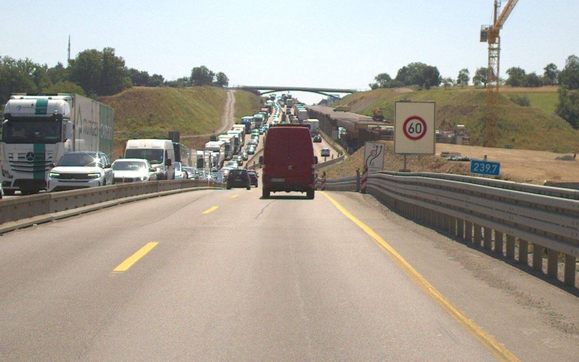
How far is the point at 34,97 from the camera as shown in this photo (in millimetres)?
57538

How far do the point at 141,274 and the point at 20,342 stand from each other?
19.8 feet

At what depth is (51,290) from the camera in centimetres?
1531

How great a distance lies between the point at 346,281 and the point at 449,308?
2761 millimetres

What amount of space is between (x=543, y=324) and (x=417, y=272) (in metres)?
5.11

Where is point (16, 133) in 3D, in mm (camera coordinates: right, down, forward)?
(-10736, -1850, 56348)

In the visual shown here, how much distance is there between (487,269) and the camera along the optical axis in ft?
62.0

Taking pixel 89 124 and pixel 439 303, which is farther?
pixel 89 124

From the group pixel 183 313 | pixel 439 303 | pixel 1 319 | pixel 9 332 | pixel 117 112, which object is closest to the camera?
pixel 9 332

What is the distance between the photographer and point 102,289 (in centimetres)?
1550

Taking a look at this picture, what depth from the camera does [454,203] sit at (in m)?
28.0

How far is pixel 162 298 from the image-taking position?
14.8 m

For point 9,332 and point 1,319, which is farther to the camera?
point 1,319

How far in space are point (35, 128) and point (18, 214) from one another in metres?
31.9

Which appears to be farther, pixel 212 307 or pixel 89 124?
pixel 89 124

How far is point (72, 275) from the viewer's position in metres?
17.1

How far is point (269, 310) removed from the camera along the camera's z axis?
1379 centimetres

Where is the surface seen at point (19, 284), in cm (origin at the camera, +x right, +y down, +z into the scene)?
(-296, 113, 1578)

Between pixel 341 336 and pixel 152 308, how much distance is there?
2495 millimetres

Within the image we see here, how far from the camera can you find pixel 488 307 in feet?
47.4

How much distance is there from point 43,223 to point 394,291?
13221 millimetres

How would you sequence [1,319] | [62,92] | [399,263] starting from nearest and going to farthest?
[1,319] < [399,263] < [62,92]

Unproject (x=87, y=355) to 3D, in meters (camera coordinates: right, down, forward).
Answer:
(-1.49, 1.28, 10.64)
